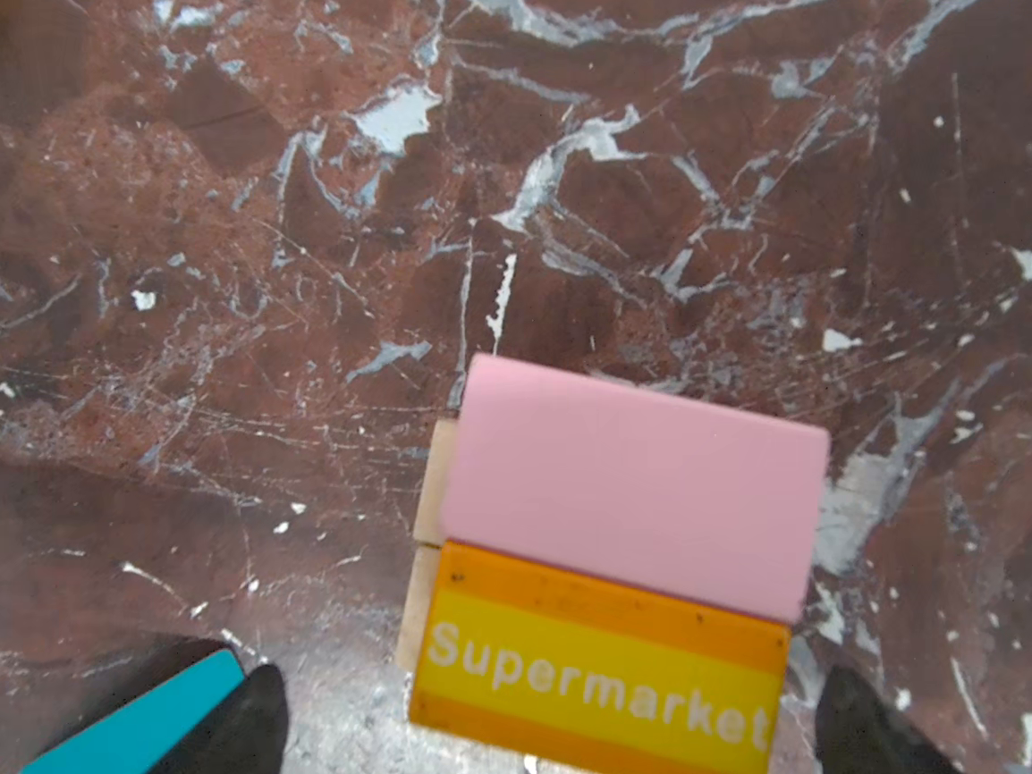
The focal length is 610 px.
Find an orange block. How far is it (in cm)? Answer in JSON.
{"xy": [623, 682], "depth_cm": 9.7}
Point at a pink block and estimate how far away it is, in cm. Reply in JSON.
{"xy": [641, 488], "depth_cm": 9.9}
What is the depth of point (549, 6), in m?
0.15
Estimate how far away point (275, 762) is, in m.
0.09
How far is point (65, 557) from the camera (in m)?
0.15
